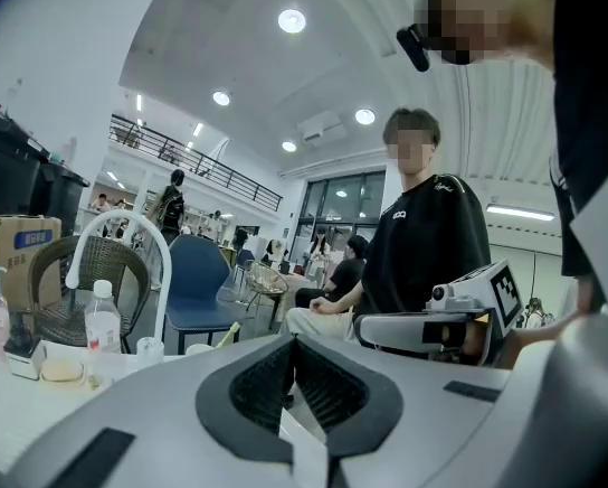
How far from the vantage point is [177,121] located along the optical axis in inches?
156.47

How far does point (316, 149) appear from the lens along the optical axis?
5621 millimetres

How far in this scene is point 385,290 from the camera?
1.770 ft

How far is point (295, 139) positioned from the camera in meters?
5.325

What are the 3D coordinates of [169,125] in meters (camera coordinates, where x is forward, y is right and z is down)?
(3.903, -4.314, -3.939)

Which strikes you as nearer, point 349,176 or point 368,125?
point 368,125

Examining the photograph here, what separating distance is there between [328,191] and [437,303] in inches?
242.84

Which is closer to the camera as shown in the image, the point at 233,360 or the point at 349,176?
the point at 233,360

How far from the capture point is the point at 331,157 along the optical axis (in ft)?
18.008

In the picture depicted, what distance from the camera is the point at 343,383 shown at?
0.202 ft

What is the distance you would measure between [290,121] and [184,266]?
554.2 cm

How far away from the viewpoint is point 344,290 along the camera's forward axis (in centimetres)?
153.0

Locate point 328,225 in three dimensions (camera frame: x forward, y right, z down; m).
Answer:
(5.622, 0.807, -0.619)

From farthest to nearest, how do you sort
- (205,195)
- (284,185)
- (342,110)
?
1. (284,185)
2. (205,195)
3. (342,110)

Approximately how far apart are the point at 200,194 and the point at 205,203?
34.3 cm

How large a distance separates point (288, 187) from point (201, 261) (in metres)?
6.491

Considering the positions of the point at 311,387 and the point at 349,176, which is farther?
the point at 349,176

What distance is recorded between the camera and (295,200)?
6514 mm

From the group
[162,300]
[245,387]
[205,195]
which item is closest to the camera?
[245,387]

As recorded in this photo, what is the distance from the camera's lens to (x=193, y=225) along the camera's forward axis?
4.954 metres

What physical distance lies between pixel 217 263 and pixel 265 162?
21.639 feet

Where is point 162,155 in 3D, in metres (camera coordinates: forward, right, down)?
(3.967, -4.407, -2.879)
